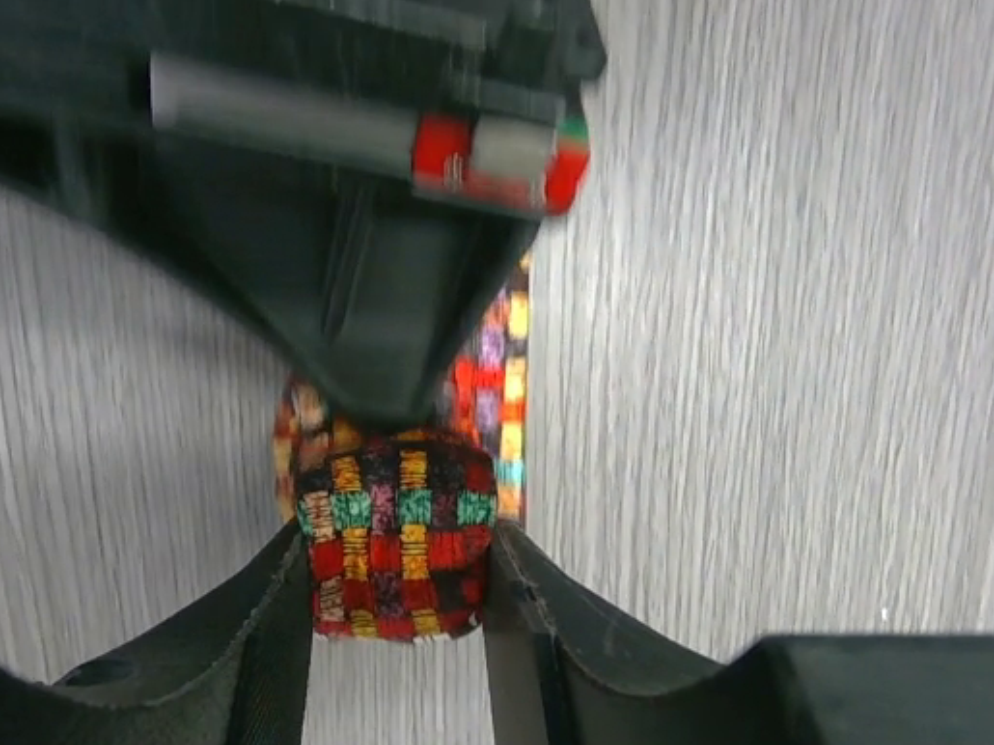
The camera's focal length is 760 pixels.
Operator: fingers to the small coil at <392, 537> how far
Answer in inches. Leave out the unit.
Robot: 0.6
